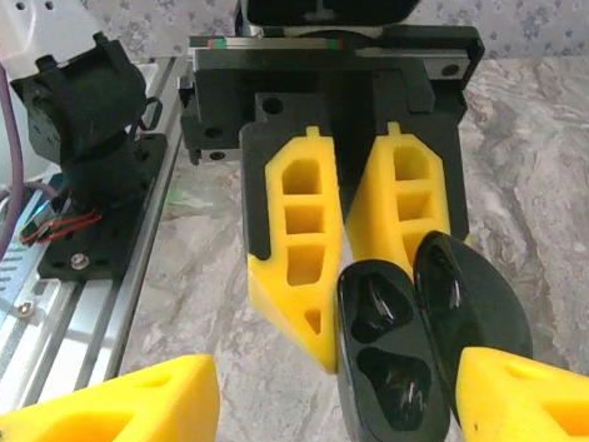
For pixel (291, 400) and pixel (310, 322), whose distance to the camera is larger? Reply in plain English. Ranking pixel (291, 400) and pixel (310, 322) by depth, the farther comes out as pixel (291, 400).
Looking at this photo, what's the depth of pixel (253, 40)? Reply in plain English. Pixel (253, 40) sits 14.3 centimeters from the camera.
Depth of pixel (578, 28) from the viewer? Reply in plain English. The z-distance from the camera to pixel (578, 28) is 67.2 centimeters.
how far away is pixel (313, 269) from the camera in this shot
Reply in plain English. The camera is separated from pixel (313, 269) by 13.0 centimeters.
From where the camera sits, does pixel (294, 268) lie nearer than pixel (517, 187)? Yes
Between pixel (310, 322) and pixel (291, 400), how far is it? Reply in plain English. The straight-line distance between pixel (291, 400) and pixel (310, 322) is 22.3 centimeters.
